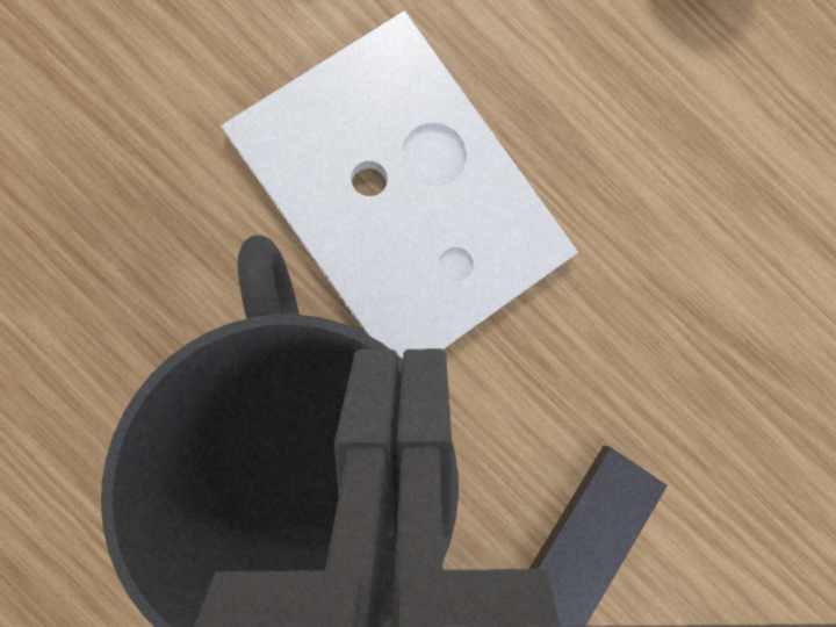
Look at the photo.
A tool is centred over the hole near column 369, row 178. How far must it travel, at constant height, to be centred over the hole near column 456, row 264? 2.1 inches
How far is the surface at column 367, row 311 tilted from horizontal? 0 deg
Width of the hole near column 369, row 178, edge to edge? 0.6 inches
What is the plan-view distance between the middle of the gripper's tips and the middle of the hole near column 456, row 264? 2.4 inches
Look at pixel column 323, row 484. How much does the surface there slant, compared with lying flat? 0 deg
